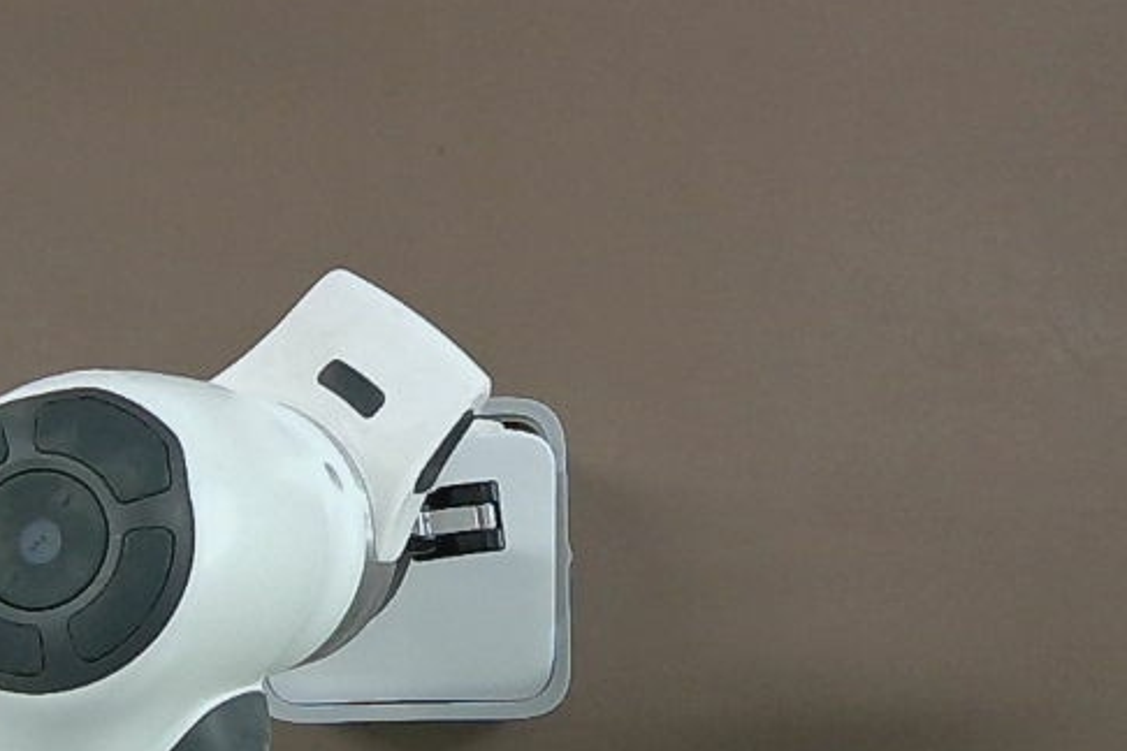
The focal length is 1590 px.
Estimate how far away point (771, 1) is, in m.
0.887
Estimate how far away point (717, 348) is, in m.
0.871
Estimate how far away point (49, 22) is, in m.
0.886
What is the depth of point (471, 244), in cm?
87.5
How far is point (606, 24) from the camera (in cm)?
88.6
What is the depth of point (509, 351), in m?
0.868
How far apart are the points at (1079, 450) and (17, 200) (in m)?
0.594
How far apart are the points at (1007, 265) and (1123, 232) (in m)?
0.066
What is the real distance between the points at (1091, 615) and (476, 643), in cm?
35.4
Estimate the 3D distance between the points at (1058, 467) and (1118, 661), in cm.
10.8
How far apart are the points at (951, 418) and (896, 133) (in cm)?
16.3
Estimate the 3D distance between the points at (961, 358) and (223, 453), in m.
0.598
